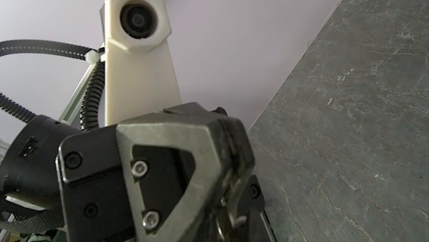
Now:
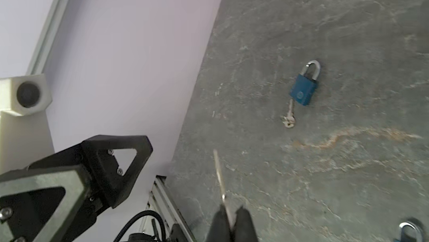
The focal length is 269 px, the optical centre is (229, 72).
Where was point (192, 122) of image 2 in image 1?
[292, 96]
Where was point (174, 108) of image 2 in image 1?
[270, 70]
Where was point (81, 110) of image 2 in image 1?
[178, 40]
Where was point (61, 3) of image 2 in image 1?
out of view
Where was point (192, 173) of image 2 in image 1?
[282, 156]
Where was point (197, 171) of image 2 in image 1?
[290, 157]
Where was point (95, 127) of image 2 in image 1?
[187, 63]
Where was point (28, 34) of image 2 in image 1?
out of view
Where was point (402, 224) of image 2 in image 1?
out of view
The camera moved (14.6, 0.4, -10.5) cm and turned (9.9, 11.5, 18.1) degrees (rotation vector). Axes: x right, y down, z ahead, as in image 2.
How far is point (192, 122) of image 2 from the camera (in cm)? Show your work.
Same point in image 1: (292, 96)
Lens distortion: small
Without the rotation = (292, 96) rotated by (-9.9, -11.5, -18.1) degrees = (250, 129)
Parallax in x = 250 - 192 = 58 px
Pixels from centre = 250 - 229 = 21 px
Depth = (focal length * move right - pixels from centre * move ahead) / parallax = (269 * 14.6 - 21 * (-10.5)) / 58 = (3927.4 - (-220.5)) / 58 = 4147.9 / 58 = 71.5 cm
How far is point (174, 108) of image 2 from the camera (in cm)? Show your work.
Same point in image 1: (270, 70)
Lens distortion: small
Without the rotation = (270, 70) rotated by (-9.9, -11.5, -18.1) degrees = (221, 112)
Parallax in x = 221 - 174 = 47 px
Pixels from centre = 221 - 229 = -8 px
Depth = (focal length * move right - pixels from centre * move ahead) / parallax = (269 * 14.6 - (-8) * (-10.5)) / 47 = (3927.4 - 84) / 47 = 3843.4 / 47 = 81.8 cm
